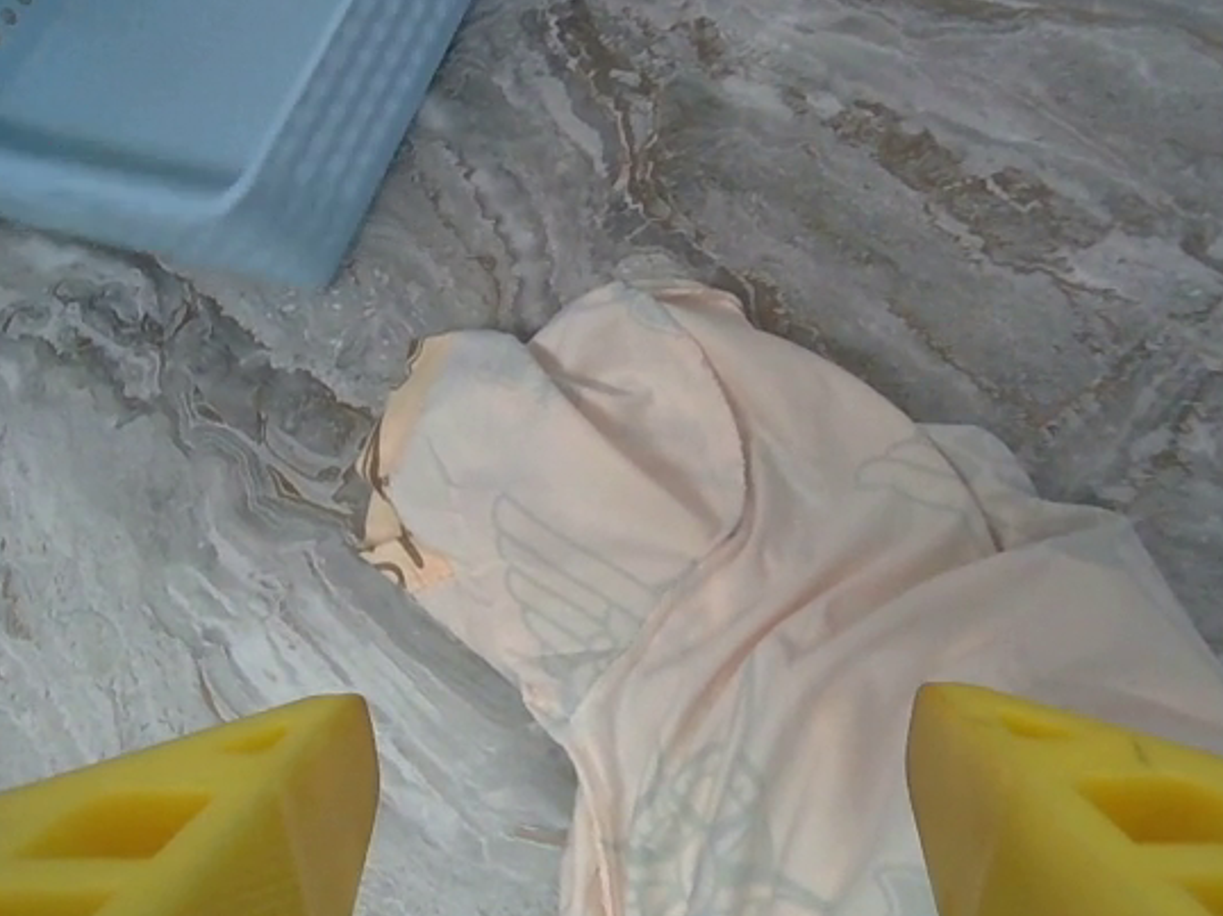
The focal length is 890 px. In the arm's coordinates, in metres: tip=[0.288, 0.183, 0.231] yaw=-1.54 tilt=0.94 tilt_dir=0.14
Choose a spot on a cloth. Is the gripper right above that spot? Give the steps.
Cloth: at (717, 560)
Going straight down, the gripper lands at: (740, 820)
Error right in the picture ≈ -0.001 m
Error up in the picture ≈ 0.075 m
Picture right, in the arm's axes = (cos(yaw), sin(yaw)) = (cos(-1.54), sin(-1.54)) = (0.031, -1.000)
Picture up, in the arm's axes = (-sin(yaw), cos(yaw)) = (1.000, 0.031)
Move = error right · picture right + error up · picture up = -0.001 · (0.031, -1.000) + 0.075 · (1.000, 0.031) = (0.075, 0.003) m
Target = tip + move = (0.288, 0.183) + (0.075, 0.003) = (0.363, 0.186) m
Length of the move = √(0.075² + 0.003²) = 0.075 m
Lined up (within 0.02 m)? 0.075 ≥ 0.02, so no
